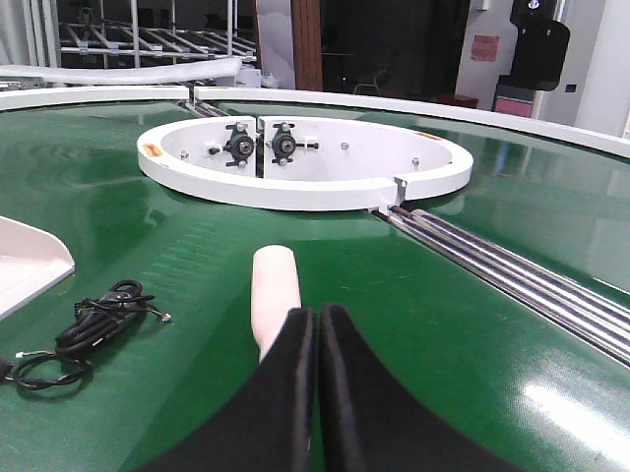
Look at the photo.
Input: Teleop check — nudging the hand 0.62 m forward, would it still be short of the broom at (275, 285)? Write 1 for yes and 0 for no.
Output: 0
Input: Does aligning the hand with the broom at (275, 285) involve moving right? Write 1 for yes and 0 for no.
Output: 0
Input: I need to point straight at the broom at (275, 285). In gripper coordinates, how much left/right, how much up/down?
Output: left 0.029 m; down 0.119 m
